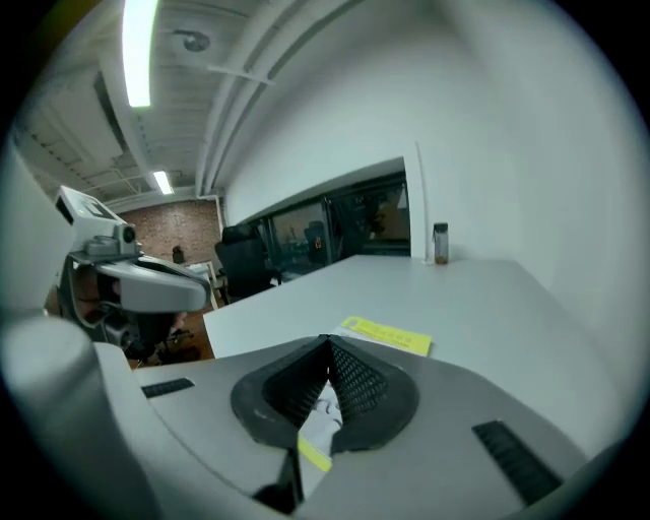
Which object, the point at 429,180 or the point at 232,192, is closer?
the point at 429,180

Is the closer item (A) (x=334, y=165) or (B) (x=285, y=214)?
(A) (x=334, y=165)

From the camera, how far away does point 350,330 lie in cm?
30.4

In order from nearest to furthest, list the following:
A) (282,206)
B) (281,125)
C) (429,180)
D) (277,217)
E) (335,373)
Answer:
1. (335,373)
2. (429,180)
3. (281,125)
4. (282,206)
5. (277,217)

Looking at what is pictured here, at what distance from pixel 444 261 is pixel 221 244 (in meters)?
1.766

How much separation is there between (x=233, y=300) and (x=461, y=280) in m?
1.653

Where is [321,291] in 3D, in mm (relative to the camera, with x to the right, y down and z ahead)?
(-27, 114, 570)

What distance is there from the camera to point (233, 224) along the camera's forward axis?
309.5 cm

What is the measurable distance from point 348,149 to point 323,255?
3.962 feet

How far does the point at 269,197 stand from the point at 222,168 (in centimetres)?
193.0

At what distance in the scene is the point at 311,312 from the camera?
1.418ft

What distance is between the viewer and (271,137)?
1.492m

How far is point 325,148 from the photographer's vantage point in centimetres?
106.7

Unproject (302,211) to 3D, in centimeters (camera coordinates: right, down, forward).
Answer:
(-34.9, -65.8, 194.7)

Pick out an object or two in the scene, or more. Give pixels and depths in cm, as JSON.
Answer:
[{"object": "book", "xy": [387, 334], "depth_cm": 27.3}]

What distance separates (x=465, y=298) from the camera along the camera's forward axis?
0.338m

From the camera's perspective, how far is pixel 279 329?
14.26 inches

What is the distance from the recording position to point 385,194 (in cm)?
121.1
